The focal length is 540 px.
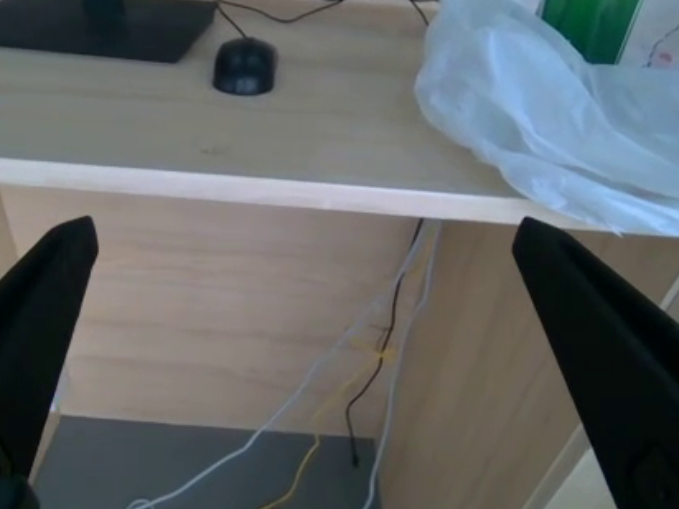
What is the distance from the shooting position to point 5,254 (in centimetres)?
84.1

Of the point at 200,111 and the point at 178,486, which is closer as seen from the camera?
the point at 200,111

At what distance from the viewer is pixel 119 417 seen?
1.158 m

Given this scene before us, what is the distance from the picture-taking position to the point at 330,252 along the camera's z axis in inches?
35.59

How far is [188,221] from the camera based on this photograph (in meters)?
0.854

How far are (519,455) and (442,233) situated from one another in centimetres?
35.7

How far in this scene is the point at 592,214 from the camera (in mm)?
312

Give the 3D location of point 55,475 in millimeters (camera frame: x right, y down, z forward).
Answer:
(-590, 460, 1038)

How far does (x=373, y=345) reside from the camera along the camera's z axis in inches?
40.22

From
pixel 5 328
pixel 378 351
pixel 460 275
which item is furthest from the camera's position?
pixel 378 351

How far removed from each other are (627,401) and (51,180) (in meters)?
0.329

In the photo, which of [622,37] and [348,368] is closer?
[622,37]

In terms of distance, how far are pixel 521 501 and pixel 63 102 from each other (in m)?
0.589

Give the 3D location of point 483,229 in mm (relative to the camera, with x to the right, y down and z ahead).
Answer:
(181, -31, 718)

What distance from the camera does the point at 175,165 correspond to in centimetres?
32.4

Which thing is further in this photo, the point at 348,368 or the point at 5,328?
the point at 348,368

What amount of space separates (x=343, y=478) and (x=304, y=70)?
912 mm

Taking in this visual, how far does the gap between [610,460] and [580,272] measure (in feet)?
0.119

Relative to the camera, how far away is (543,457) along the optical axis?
1.839 ft

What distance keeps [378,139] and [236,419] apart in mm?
933

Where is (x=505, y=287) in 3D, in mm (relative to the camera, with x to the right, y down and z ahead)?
(190, 39, 655)

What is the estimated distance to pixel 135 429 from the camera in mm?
1133

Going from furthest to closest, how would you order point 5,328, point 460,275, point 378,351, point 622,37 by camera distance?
point 378,351 → point 460,275 → point 622,37 → point 5,328
